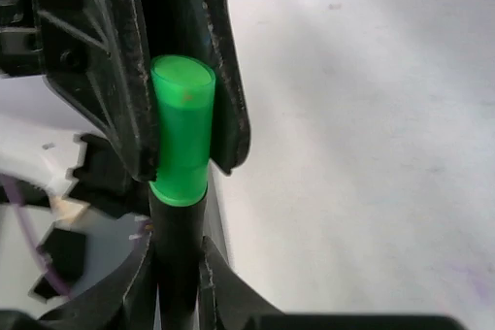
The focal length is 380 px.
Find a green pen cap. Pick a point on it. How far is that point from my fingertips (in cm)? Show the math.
Where the fingertips would meet: at (180, 244), depth ≈ 14.9 cm
Green pen cap: at (183, 82), depth ≈ 8.4 cm
Ahead = object depth - fingertip depth = 8.4 - 14.9 = -6.5 cm
Right of the fingertips ≈ 0.4 cm
Down from the fingertips ≈ -4.3 cm
Straight-line distance = √(ahead² + right² + down²) = √((-6.5)² + 0.4² + (-4.3)²) = 7.8 cm
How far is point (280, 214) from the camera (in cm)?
33.8
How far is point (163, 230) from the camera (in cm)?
11.8
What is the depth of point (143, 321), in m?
0.09
